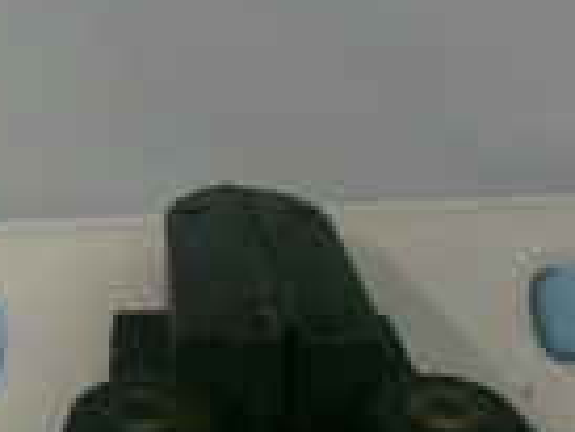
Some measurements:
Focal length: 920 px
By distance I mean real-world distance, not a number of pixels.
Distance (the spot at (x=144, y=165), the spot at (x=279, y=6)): 4 cm
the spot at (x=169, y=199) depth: 15 cm
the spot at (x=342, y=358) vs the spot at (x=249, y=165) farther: The spot at (x=249, y=165)
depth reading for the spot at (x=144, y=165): 15 cm
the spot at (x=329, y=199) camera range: 15 cm
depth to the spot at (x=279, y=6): 16 cm
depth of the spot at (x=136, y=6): 15 cm
